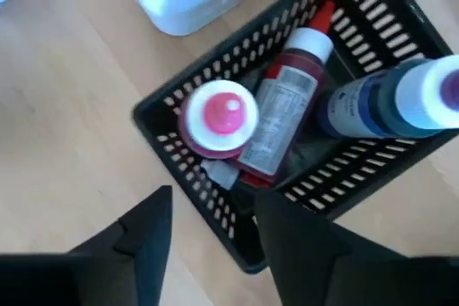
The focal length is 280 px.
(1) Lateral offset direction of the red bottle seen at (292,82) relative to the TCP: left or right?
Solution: right
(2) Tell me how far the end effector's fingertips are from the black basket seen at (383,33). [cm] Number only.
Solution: 13.9
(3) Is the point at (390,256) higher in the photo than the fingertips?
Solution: no
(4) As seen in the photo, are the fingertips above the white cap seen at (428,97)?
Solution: no
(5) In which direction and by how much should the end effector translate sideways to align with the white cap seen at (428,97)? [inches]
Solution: 3.3 right
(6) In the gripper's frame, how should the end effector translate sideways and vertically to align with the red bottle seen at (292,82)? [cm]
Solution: 4.8 right; 3.7 up
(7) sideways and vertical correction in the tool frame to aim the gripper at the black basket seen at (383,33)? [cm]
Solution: 9.9 right; 6.4 up
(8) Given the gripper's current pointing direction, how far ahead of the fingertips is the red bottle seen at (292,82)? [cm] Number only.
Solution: 6.7
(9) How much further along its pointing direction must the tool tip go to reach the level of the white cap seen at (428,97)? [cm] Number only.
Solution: 1.3
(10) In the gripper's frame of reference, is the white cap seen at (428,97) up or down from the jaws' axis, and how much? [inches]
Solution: 1.5 up
